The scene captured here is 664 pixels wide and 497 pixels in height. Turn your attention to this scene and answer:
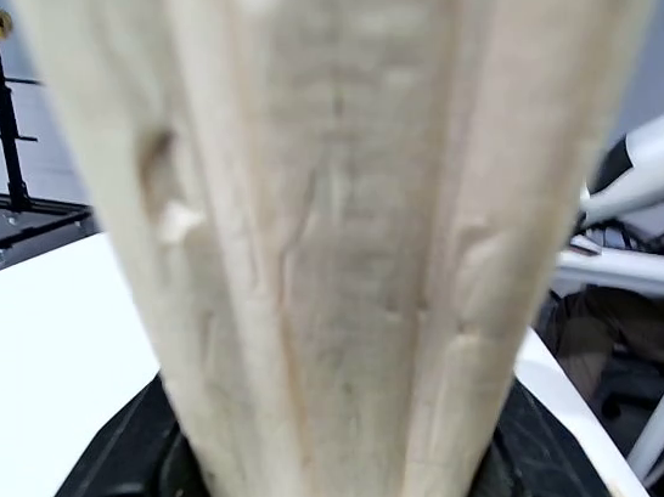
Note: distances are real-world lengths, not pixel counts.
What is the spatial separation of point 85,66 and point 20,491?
0.994 ft

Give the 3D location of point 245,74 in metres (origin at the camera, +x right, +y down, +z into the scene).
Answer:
(-0.008, -0.016, 0.036)

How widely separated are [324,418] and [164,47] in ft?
0.157

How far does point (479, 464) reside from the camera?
2.19 inches

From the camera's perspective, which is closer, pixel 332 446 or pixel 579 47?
pixel 579 47

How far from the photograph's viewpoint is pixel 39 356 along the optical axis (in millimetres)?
344

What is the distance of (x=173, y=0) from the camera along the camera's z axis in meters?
0.035

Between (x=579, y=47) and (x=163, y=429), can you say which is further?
(x=163, y=429)

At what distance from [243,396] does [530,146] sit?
4.8 centimetres

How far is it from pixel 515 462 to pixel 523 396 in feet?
0.046

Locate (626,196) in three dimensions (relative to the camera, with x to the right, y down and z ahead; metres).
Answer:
(0.236, -0.041, 0.293)

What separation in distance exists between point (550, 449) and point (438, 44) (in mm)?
58

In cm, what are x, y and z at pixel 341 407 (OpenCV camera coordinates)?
(0.1, 2.3, 5.1)

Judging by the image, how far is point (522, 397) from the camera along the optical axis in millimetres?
62

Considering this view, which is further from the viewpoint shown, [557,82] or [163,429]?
[163,429]

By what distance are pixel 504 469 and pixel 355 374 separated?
27mm

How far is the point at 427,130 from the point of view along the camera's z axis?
37 mm

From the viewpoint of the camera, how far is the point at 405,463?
54mm

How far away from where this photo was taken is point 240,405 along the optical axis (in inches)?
2.07

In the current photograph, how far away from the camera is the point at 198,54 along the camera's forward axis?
0.036 meters

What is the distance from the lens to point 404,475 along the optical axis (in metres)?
0.055
